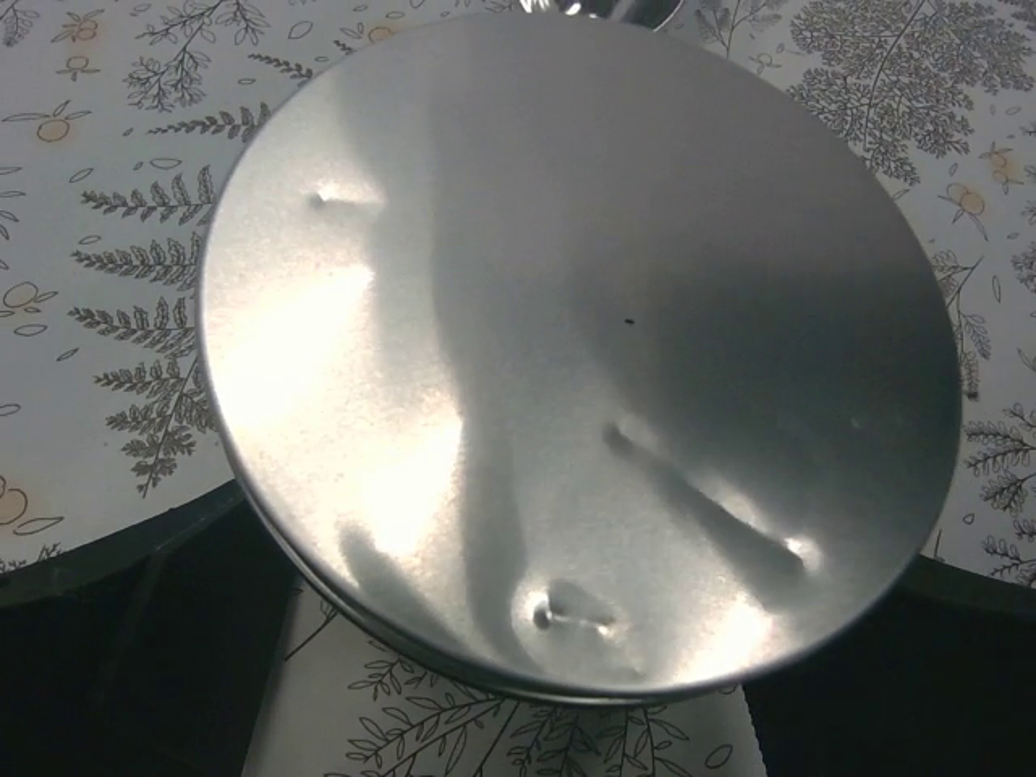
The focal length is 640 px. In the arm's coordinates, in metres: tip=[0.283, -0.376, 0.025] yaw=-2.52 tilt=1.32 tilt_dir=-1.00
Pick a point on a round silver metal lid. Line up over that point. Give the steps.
Round silver metal lid: at (577, 340)
Where the gripper would land: (499, 471)
Gap right in the image ~ -0.005 m, ignoring height (the point only appears right of the landing spot because of the viewpoint)
Gap up in the image ~ -0.014 m, ignoring height (the point only appears above the landing spot because of the viewpoint)
Image right, in the arm's axes = (cos(yaw), sin(yaw)) = (cos(-2.52), sin(-2.52)) = (-0.813, -0.582)
Image up, in the arm's axes = (-sin(yaw), cos(yaw)) = (0.582, -0.813)
Move = gap right * image right + gap up * image up = -0.005 * (-0.813, -0.582) + (-0.014) * (0.582, -0.813) = (-0.004, 0.014) m
Target = tip + move = (0.283, -0.376) + (-0.004, 0.014) = (0.279, -0.362) m
Length of the move = sqrt((-0.004)**2 + 0.014**2) = 0.015 m
Lined up to begin with (within 0.02 m)? 0.015 < 0.02, so yes
